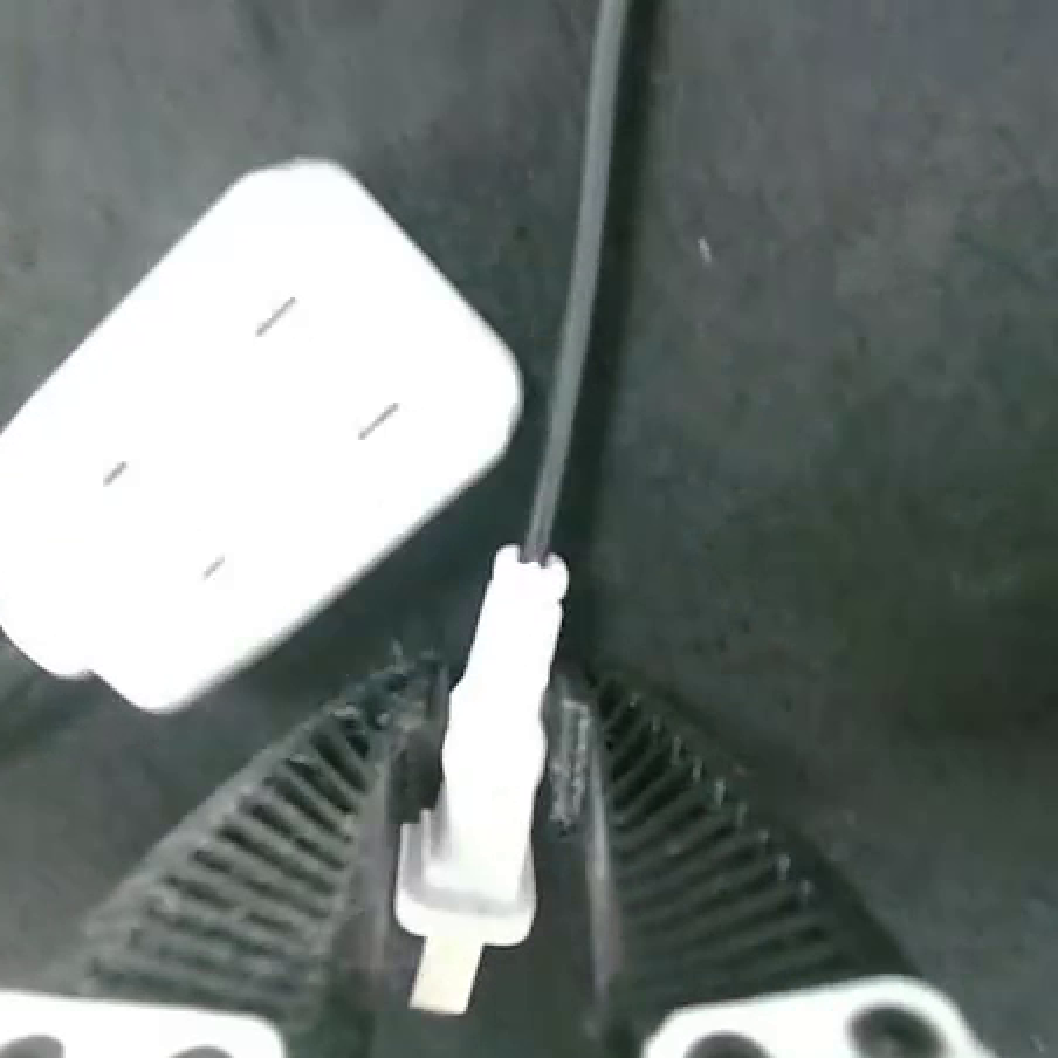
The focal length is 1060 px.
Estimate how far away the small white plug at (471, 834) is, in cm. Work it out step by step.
Actual size ≈ 5.3 cm
Endpoints: (454, 1011), (500, 550)
Size in the image = √((500 − 454)² + (1011 − 550)²) = 463 px
Distance = focal length × actual size / size in the image = 1060 × 5.3 / 463 = 12.1 cm
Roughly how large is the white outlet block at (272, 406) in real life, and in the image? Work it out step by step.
Actual size ≈ 5.6 cm
Endpoints: (12, 640), (430, 265)
Size in the image = √((430 − 12)² + (640 − 265)²) = 562 px
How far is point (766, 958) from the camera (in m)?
0.09
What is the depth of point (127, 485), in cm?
10.0
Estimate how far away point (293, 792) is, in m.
0.10
